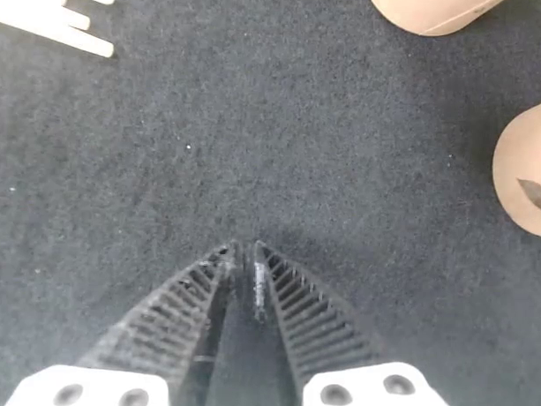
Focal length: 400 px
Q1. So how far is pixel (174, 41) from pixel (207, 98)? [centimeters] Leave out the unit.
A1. 2.2

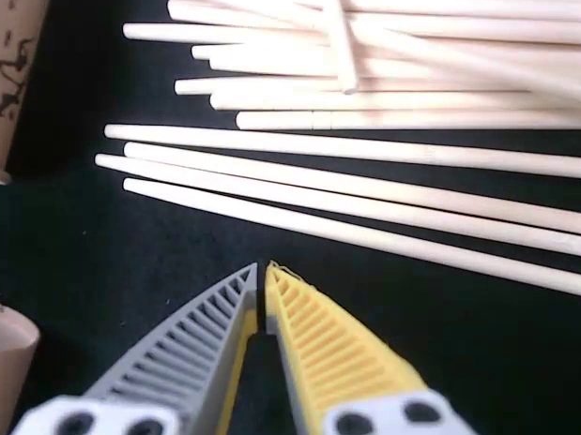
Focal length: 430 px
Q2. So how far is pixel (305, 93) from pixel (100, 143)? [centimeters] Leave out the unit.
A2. 7.1

